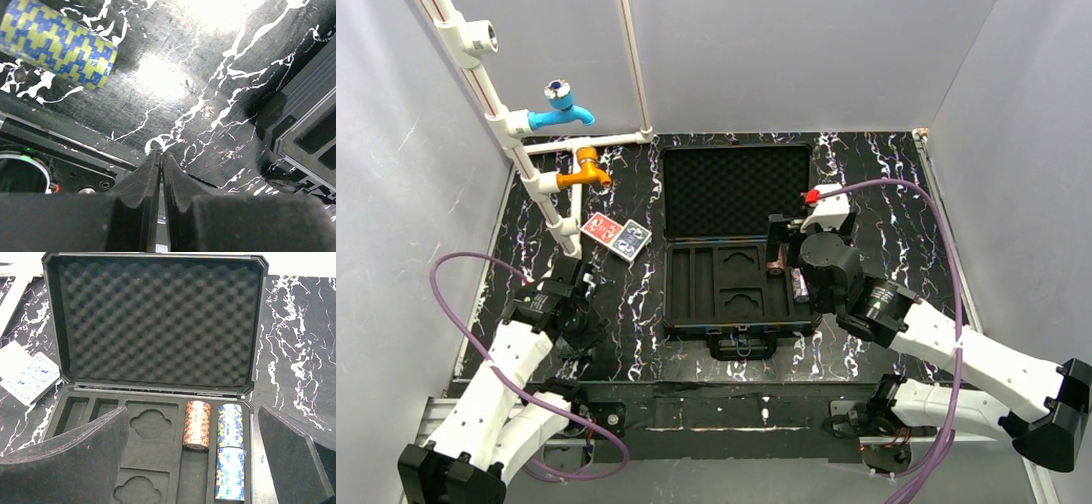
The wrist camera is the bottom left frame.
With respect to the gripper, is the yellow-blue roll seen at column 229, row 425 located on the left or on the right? right
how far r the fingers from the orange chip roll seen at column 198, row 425 20 cm
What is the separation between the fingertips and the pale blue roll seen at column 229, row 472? 20 cm
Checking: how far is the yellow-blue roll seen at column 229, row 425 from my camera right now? 34 cm
